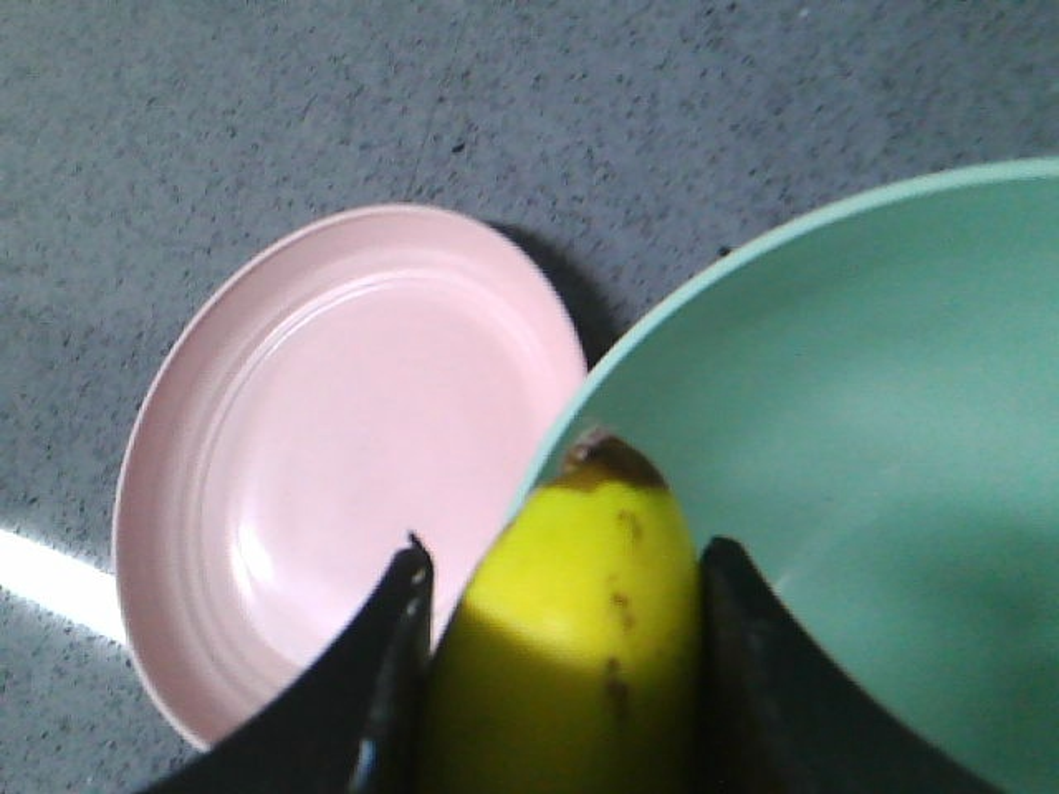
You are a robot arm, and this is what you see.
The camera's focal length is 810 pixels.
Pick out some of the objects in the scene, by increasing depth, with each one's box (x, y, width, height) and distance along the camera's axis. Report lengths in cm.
- green bowl: [526, 159, 533, 635], 20.4 cm
- pink plate: [114, 205, 472, 543], 31.7 cm

